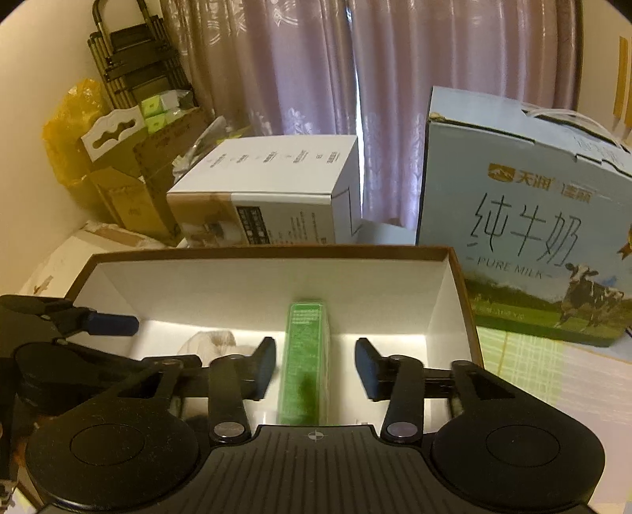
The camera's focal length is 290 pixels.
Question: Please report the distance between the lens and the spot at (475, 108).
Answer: About 16.7 cm

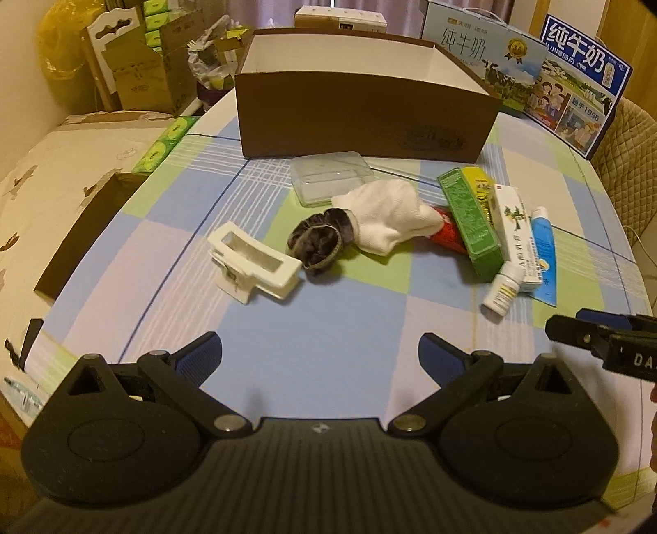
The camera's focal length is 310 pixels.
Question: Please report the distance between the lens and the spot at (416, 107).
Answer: About 32.7 cm

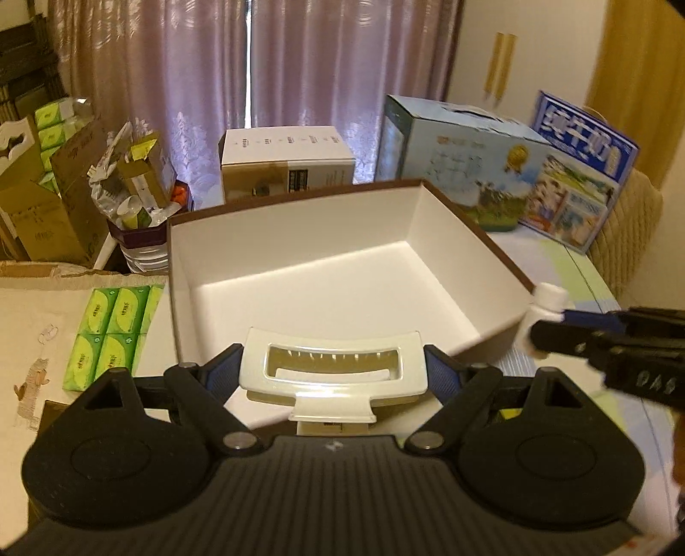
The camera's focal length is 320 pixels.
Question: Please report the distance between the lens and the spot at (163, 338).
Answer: About 33.8 cm

